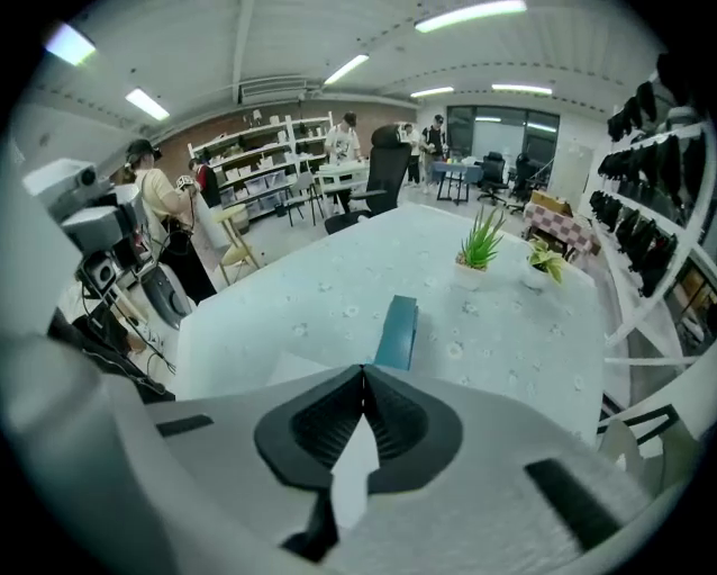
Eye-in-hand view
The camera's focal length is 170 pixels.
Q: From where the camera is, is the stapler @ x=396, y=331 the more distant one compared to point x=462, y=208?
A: no
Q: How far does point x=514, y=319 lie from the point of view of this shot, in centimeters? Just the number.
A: 20.0
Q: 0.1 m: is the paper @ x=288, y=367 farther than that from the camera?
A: yes
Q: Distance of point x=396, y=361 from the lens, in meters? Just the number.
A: 0.135
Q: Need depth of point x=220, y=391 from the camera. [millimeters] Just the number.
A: 171
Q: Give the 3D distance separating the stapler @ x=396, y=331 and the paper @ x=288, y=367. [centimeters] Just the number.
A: 14.4
